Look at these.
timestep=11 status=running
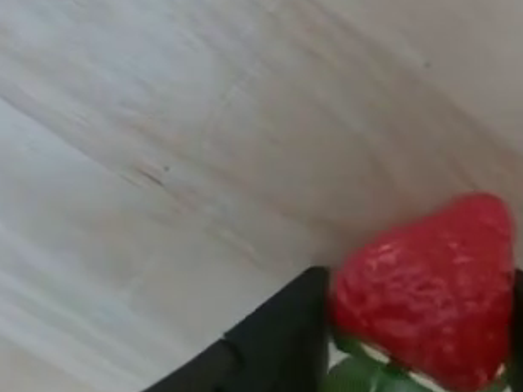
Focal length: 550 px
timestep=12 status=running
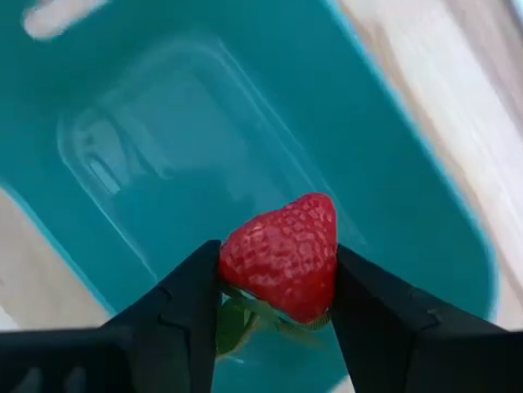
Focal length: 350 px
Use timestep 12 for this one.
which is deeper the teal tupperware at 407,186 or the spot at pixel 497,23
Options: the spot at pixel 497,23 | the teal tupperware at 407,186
the spot at pixel 497,23
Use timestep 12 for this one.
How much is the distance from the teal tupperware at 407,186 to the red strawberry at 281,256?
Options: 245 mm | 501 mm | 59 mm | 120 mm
59 mm
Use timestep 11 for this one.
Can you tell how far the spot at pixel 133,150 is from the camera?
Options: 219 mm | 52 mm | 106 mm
106 mm
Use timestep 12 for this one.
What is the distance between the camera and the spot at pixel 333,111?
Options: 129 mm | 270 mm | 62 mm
129 mm
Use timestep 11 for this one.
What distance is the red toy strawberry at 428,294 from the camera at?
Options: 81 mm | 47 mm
81 mm
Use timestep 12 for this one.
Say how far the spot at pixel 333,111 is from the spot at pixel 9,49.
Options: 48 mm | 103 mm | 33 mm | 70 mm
103 mm
